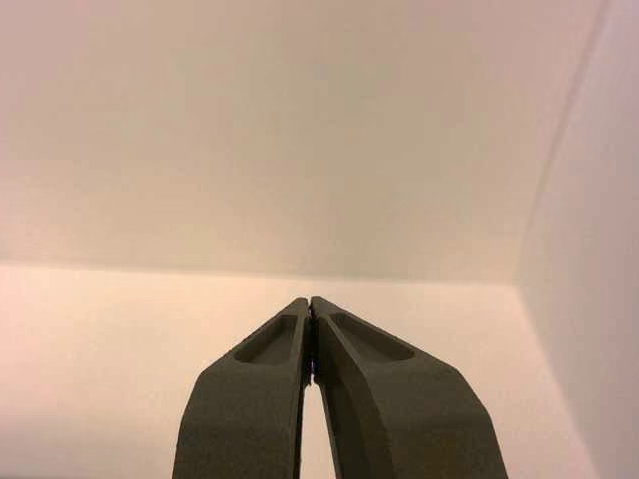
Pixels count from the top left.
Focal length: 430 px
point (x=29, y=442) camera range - 0.44 meters.
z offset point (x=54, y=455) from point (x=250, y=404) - 0.36 meters.
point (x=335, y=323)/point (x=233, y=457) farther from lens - Point (x=335, y=323).
